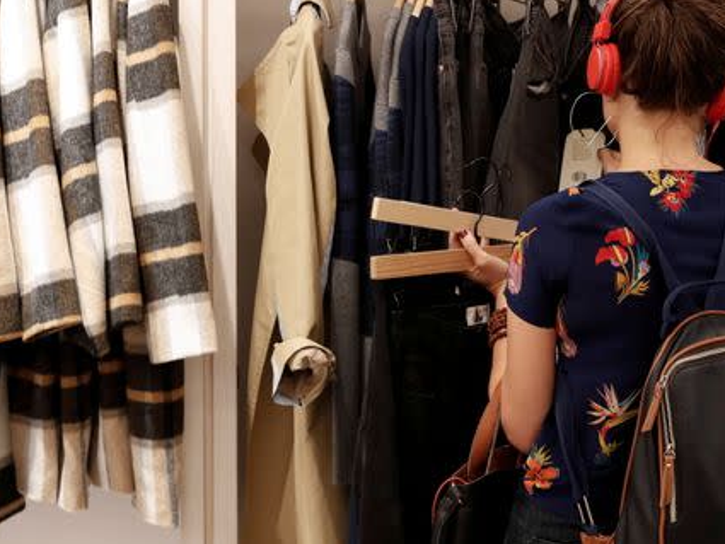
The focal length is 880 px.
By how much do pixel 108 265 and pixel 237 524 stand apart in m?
0.54

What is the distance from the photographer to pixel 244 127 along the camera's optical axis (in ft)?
5.88

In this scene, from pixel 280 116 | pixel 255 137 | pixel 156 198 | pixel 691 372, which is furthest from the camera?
pixel 255 137

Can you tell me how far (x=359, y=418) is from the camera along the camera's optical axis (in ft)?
4.87

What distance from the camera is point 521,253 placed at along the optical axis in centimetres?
113

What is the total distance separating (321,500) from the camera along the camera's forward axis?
1535 millimetres

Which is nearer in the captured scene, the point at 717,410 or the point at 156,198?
the point at 717,410

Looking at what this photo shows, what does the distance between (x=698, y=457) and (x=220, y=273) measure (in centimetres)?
71

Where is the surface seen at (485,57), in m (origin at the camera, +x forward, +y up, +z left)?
(1.55, 0.37, -0.21)

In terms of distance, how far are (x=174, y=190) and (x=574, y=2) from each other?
0.81m

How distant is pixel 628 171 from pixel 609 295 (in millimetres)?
161

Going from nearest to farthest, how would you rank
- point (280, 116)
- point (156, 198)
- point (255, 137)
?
1. point (156, 198)
2. point (280, 116)
3. point (255, 137)

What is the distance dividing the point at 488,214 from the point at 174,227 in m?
0.53

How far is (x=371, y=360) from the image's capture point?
54.0 inches

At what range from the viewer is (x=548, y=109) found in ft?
4.88

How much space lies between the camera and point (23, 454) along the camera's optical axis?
134 centimetres

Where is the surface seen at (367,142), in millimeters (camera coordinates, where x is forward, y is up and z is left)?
(1567, 229, -7)

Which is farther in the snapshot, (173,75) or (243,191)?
(243,191)

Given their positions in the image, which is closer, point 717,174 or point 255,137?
point 717,174

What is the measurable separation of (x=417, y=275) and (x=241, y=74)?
69 cm

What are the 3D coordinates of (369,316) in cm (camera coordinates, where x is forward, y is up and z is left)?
(152, -7, -1)

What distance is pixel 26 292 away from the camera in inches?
47.2

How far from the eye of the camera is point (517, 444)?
122 centimetres
